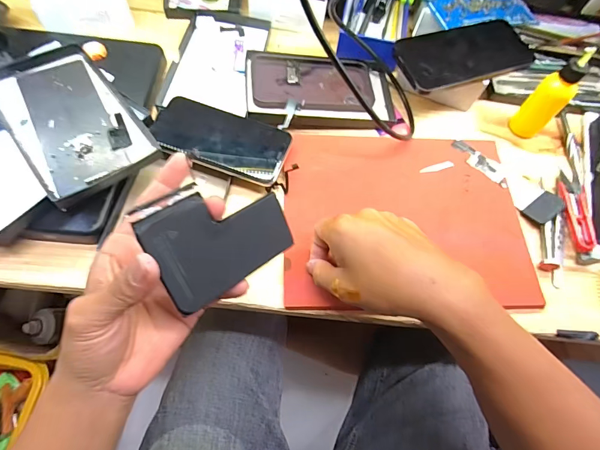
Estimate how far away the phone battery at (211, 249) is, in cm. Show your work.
Edge pixels: (159, 272), (280, 203)
Real span across the view ≈ 8.8 cm
Span in pixels = √((280 - 159)² + (272 - 203)²) = 139 px
Focal length ≈ 350 px
Depth = focal length · real span / span in pixels = 350 · 8.8 / 139 = 22.2 cm
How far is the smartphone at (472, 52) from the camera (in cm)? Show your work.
Edge pixels: (399, 70), (522, 40)
Real span across the view ≈ 14.7 cm
Span in pixels = √((522 - 399)² + (70 - 40)²) = 127 px
Depth = focal length · real span / span in pixels = 350 · 14.7 / 127 = 40.5 cm
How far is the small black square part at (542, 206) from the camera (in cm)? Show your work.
Edge pixels: (529, 220), (558, 196)
Real span across the view ≈ 4.0 cm
Span in pixels = √((558 - 529)² + (220 - 196)²) = 38 px
Depth = focal length · real span / span in pixels = 350 · 4.0 / 38 = 36.8 cm
